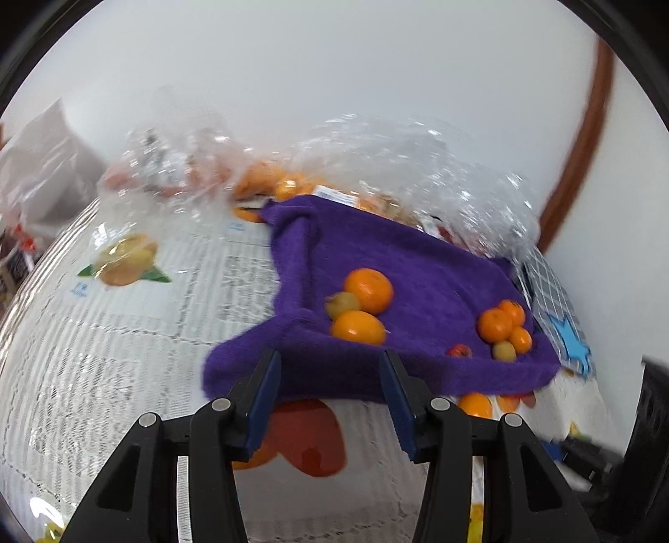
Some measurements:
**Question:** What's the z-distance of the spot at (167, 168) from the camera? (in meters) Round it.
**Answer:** ~0.20 meters

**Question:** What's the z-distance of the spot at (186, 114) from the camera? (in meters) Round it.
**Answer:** ~0.29 meters

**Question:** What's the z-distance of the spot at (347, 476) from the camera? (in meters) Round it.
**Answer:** ~0.11 meters

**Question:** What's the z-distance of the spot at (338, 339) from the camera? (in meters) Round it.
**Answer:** ~0.14 meters

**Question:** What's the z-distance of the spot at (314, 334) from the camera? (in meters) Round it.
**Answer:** ~0.14 meters

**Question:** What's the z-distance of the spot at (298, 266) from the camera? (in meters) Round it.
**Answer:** ~0.18 meters

